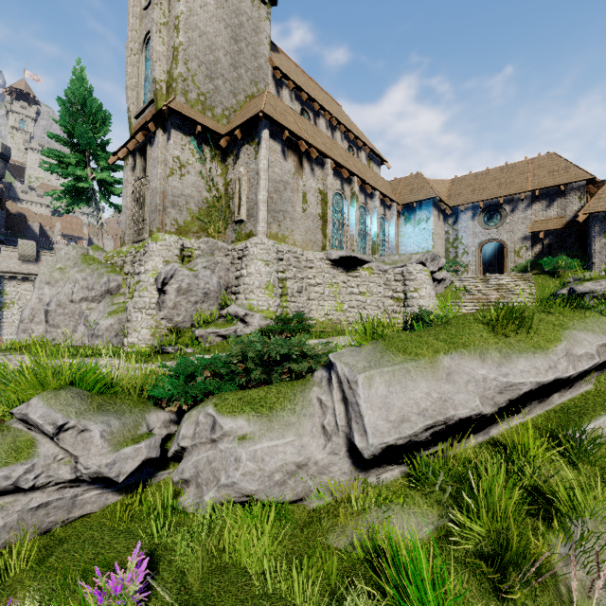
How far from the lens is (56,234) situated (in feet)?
232

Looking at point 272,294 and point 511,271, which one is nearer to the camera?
point 272,294

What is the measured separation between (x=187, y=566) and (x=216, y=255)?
13.0m

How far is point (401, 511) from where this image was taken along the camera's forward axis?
4465 millimetres

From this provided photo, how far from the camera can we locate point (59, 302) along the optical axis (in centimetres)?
1448

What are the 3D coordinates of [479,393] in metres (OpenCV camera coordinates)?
(2.74, 1.40, 4.70)

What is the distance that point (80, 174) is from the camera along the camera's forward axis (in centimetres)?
2012

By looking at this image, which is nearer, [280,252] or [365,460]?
[365,460]

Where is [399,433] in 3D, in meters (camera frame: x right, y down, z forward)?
(1.39, 1.88, 4.37)

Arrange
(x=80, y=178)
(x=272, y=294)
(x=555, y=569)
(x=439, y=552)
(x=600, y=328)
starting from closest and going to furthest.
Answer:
(x=555, y=569), (x=439, y=552), (x=600, y=328), (x=272, y=294), (x=80, y=178)

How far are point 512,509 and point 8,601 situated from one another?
6.07 metres

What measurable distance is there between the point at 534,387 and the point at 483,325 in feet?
4.14

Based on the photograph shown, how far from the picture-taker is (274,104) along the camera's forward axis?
52.4ft

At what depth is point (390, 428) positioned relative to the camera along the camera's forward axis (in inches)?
173

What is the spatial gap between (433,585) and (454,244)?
25875 millimetres

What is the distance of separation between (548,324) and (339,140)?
23.1m

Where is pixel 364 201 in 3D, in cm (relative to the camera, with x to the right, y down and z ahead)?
(437, -729, 2169)

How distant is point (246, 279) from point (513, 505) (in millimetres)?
11012

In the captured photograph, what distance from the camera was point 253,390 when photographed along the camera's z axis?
567 cm

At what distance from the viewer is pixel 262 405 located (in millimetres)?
5266

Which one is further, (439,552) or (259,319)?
(259,319)

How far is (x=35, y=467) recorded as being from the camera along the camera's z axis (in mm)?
4160

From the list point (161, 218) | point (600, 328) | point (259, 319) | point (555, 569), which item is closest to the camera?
point (555, 569)
